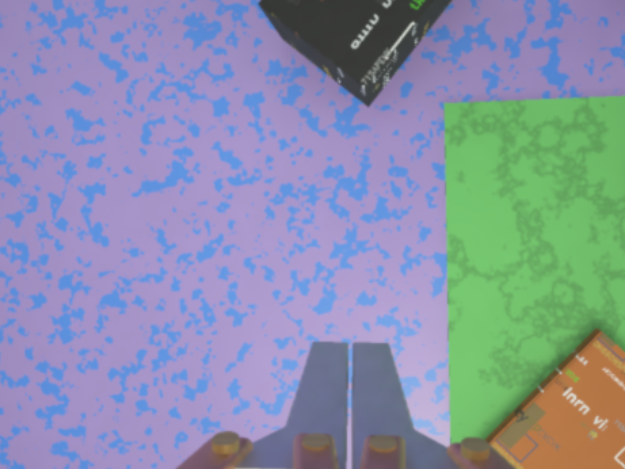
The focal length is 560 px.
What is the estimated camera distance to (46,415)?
1.293ft

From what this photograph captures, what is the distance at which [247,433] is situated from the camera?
0.377 metres

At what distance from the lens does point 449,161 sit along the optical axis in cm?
34.4

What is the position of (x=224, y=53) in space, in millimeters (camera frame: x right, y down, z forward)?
(-56, -115, 357)

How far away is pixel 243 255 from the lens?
1.204ft

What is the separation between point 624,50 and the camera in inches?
12.84

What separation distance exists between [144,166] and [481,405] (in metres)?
0.265

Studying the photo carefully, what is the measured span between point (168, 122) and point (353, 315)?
17.2 centimetres

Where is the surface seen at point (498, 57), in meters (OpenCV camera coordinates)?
(0.113, -0.108, 0.336)

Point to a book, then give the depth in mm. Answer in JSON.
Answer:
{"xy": [624, 453], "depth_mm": 337}

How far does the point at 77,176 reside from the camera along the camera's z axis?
1.235 feet

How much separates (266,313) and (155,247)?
0.279ft

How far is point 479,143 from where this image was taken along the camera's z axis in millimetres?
340

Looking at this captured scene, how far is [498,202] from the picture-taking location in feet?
1.122
